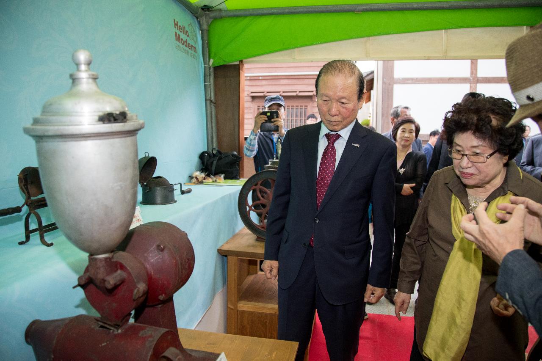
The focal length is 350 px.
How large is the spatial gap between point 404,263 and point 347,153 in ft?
1.95

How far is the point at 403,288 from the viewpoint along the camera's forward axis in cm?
164

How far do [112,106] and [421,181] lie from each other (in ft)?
10.1

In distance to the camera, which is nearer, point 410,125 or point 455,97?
point 410,125

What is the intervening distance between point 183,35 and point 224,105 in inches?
38.9

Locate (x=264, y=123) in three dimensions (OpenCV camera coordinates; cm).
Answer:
(-6, -54, 332)

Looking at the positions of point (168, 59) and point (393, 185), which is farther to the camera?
point (168, 59)

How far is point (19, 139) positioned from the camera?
1665 millimetres

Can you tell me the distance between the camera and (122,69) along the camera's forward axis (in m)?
2.49

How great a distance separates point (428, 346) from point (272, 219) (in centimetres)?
89

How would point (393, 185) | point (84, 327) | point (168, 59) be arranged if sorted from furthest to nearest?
1. point (168, 59)
2. point (393, 185)
3. point (84, 327)

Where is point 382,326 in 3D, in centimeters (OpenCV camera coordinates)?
(94, 123, 296)

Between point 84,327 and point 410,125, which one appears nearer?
point 84,327

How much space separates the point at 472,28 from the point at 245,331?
396cm

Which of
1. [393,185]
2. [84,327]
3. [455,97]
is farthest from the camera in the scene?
[455,97]

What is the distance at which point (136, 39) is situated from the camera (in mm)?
2658

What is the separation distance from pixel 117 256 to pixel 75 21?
188 centimetres

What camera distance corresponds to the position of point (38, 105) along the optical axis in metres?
1.75

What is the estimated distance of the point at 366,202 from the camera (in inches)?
64.9

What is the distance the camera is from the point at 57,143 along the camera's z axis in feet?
1.87

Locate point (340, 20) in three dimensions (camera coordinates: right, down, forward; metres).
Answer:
(0.79, -1.82, 3.99)

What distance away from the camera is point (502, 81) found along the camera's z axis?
719 centimetres

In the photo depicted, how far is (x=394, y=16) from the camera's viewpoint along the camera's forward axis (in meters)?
3.94
